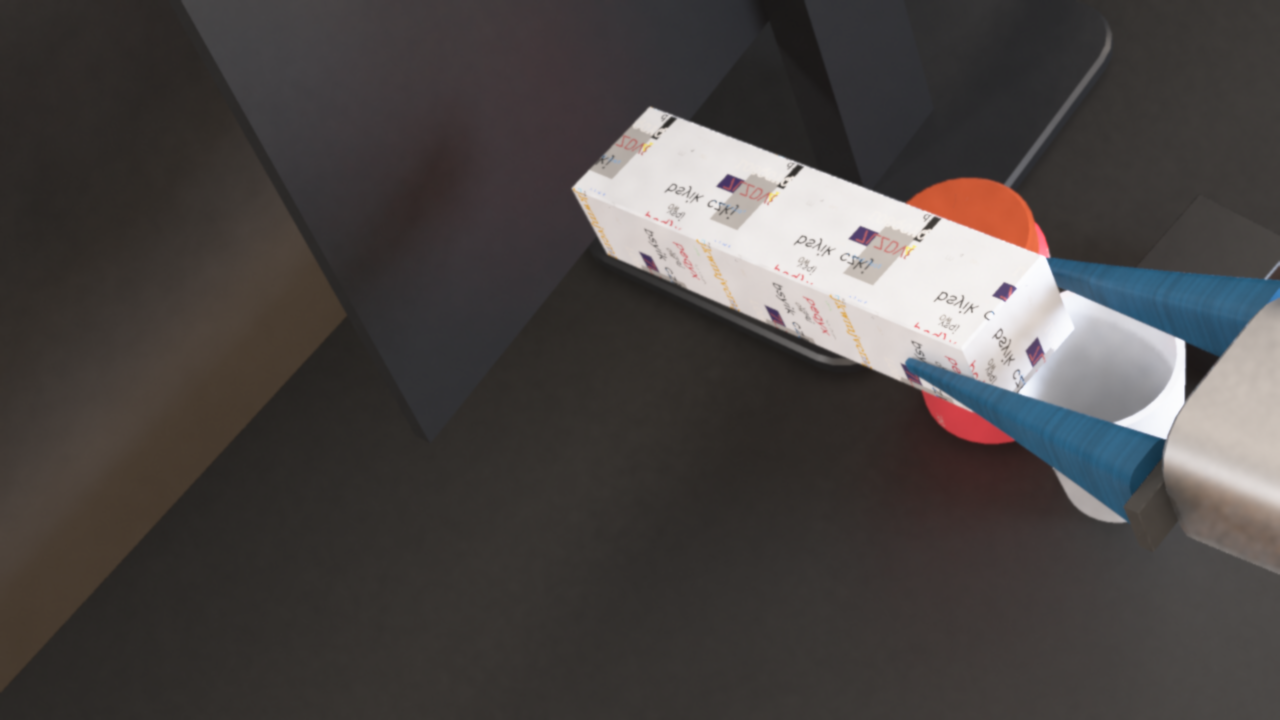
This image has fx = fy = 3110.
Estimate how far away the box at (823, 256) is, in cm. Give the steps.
Real size ≈ 5.5 cm
Endpoints: (791, 332), (854, 185)
Size in the image = √((854 − 791)² + (332 − 185)²) = 160 px
Distance = focal length × real size / size in the image = 3110 × 5.5 / 160 = 106.9 cm
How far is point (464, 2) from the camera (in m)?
1.142
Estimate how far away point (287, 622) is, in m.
1.348
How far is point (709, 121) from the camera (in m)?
1.435
